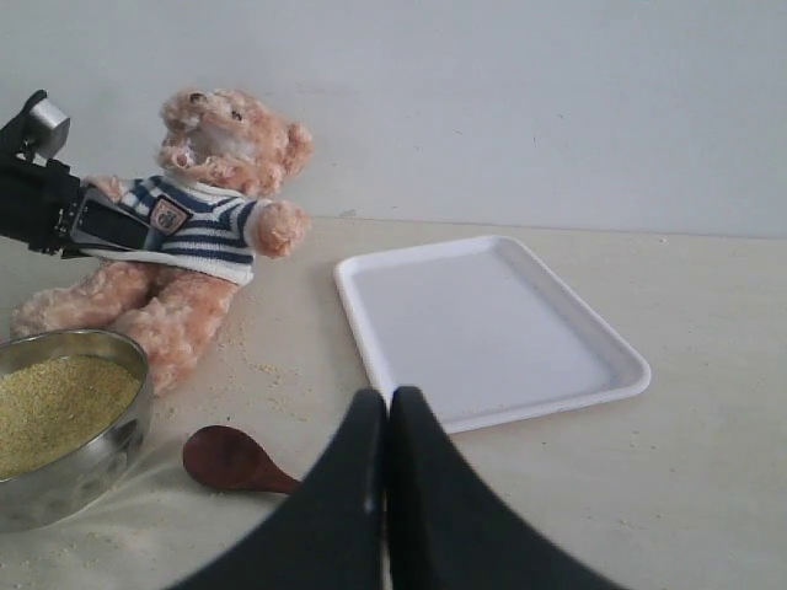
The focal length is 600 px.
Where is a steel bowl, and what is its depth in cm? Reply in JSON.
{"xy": [39, 497], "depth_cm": 31.0}
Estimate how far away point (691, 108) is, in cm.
58.4
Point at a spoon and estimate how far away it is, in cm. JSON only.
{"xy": [223, 457], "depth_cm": 37.6}
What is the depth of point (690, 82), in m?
0.572
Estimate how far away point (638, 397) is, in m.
0.427
